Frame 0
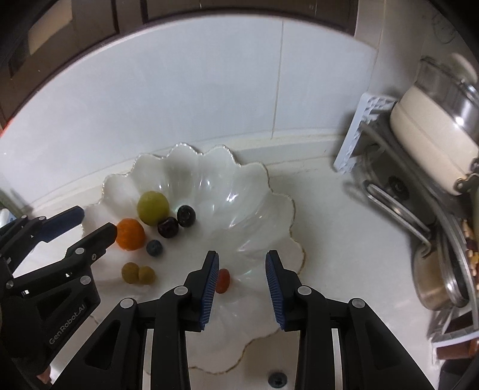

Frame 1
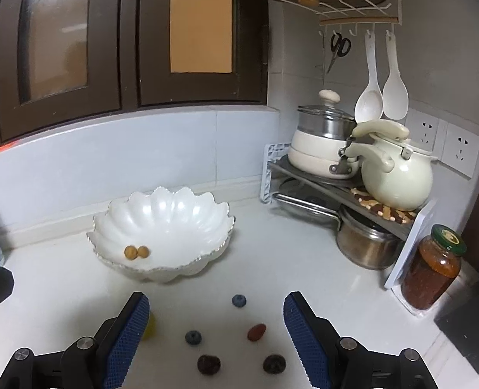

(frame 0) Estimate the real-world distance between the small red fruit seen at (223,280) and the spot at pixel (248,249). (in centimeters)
Roughly 5.1 centimeters in a straight line.

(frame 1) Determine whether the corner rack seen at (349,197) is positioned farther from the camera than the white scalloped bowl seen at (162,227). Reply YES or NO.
NO

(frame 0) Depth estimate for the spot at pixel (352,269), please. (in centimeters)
I'd say 21.9 centimeters.

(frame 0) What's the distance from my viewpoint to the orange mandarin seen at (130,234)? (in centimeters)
Estimated at 20.9 centimeters.

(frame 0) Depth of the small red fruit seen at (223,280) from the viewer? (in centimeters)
Estimated at 19.8 centimeters.

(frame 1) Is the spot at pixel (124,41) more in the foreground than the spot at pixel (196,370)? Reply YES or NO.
NO

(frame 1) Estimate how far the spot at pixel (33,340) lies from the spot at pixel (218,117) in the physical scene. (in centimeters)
Around 60.2 centimeters, point to point.

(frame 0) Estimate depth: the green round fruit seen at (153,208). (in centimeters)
Somewhere near 22.7 centimeters.

